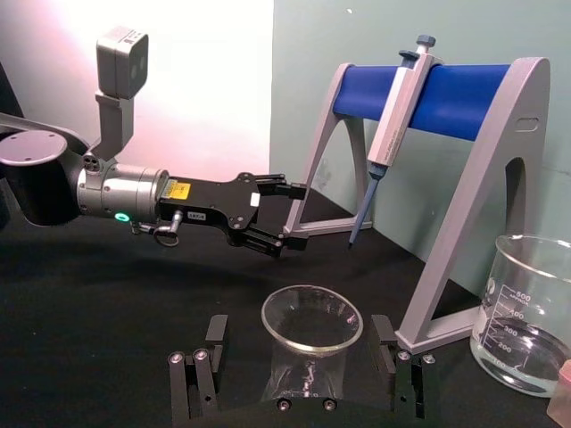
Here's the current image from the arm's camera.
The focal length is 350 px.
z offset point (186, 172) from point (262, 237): 29 inches
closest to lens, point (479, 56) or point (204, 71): point (479, 56)
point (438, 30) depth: 18 inches
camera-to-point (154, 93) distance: 38 inches
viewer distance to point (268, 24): 38 inches
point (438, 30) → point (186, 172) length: 31 inches
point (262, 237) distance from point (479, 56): 13 inches
